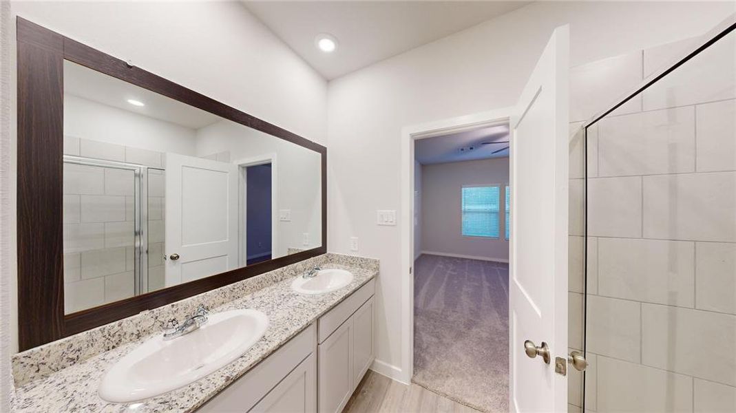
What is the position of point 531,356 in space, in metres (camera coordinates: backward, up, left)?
(-0.76, -0.54, -0.59)

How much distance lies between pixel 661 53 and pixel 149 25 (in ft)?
7.73

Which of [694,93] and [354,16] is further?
[354,16]

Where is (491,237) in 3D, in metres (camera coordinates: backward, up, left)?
(-4.99, -0.74, -2.92)

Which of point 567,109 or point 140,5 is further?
point 140,5

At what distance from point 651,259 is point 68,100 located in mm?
2464

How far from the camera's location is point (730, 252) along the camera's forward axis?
83 cm

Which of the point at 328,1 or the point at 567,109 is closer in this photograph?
the point at 567,109

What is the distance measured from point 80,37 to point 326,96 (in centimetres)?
144

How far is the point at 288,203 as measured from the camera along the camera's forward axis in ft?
5.51

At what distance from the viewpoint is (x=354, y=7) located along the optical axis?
4.33ft

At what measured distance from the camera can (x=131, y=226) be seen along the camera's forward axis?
36.0 inches

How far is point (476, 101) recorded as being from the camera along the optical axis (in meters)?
1.43

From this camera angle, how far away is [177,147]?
1061 millimetres

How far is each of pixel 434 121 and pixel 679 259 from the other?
1374 millimetres

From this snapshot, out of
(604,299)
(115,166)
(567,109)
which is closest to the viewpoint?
(567,109)

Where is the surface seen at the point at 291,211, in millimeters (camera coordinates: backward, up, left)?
(-1699, -42, 616)

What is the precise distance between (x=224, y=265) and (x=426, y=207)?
5087mm

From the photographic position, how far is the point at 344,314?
1.34m

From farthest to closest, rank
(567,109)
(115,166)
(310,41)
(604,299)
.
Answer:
(310,41) → (604,299) → (115,166) → (567,109)

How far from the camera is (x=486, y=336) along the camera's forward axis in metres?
2.19

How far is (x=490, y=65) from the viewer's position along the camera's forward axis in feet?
4.56

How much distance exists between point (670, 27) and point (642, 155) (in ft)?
2.06
